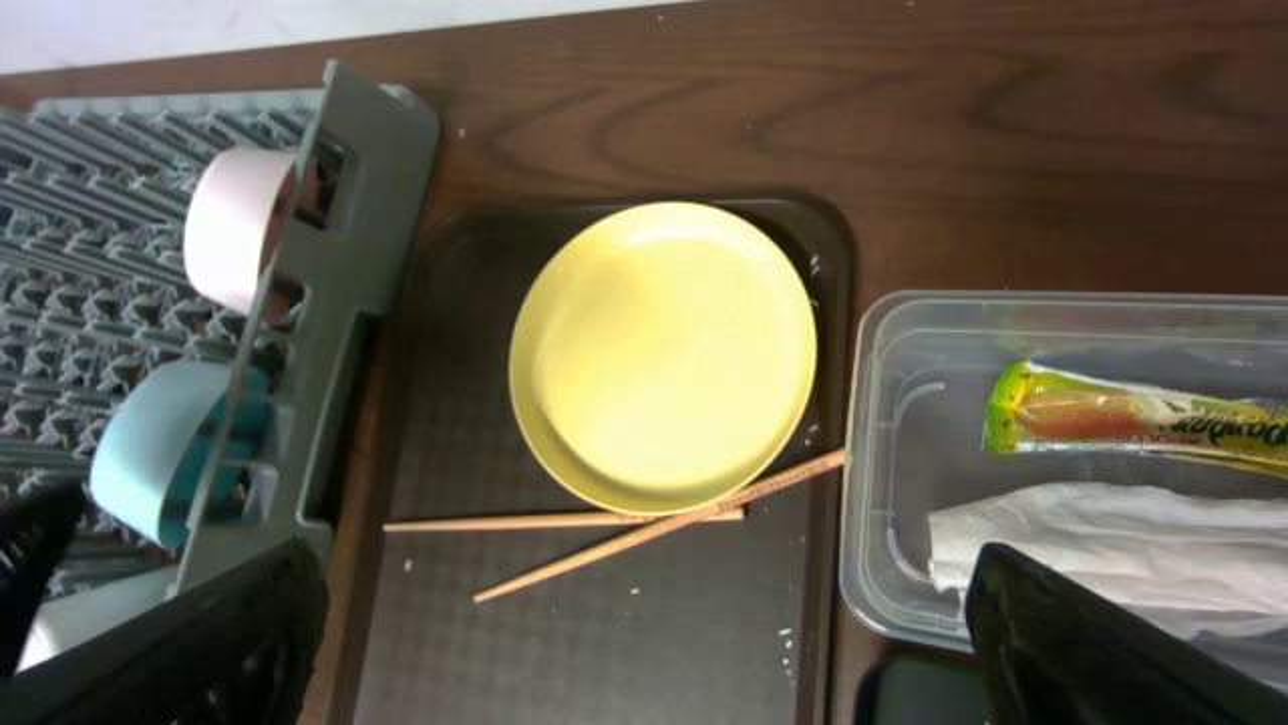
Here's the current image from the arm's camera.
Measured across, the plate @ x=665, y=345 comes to 18.4 cm.
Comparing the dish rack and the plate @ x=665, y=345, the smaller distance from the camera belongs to the plate.
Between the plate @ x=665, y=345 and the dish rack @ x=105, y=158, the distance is 59.1 cm.
